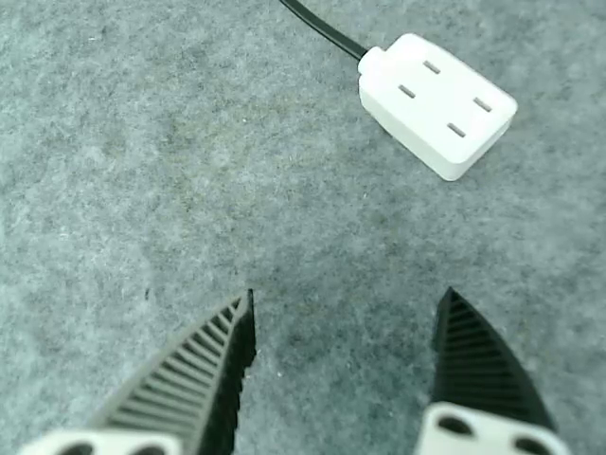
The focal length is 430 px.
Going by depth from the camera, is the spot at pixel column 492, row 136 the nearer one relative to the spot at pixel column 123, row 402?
no

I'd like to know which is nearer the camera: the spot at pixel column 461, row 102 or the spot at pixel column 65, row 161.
the spot at pixel column 461, row 102

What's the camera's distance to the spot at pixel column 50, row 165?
about 17.4 cm

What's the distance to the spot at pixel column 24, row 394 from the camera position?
about 16.1 cm

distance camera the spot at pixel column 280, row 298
about 15.5 cm

